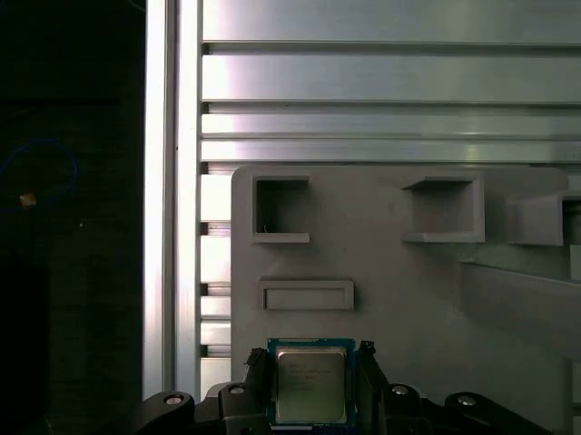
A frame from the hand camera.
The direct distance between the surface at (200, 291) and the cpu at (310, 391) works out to 11.5 cm.
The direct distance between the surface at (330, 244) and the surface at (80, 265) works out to 110.2 cm.
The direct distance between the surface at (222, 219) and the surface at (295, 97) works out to 9.5 cm.
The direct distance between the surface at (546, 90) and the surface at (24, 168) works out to 132.5 cm.
